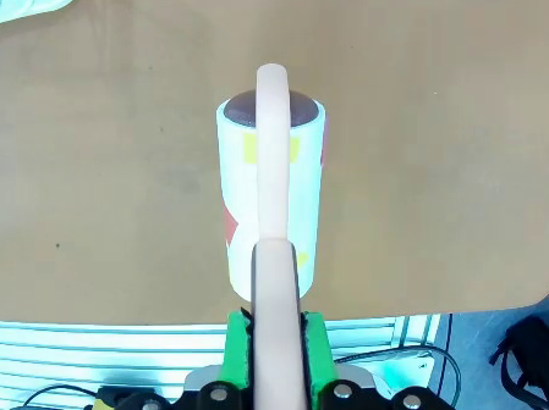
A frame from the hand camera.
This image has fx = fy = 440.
- Distance (the spot at (x=528, y=334), the spot at (x=114, y=57)) (cm): 185.4
- sensor-to-spot at (x=25, y=147) distance (cm): 30.2
- d(the spot at (x=25, y=147), the spot at (x=514, y=62)) (cm): 37.4
- camera-to-spot at (x=528, y=334) distance (cm): 157.5
- direct distance the spot at (x=318, y=387)–the spot at (x=56, y=344) (cm): 50.0
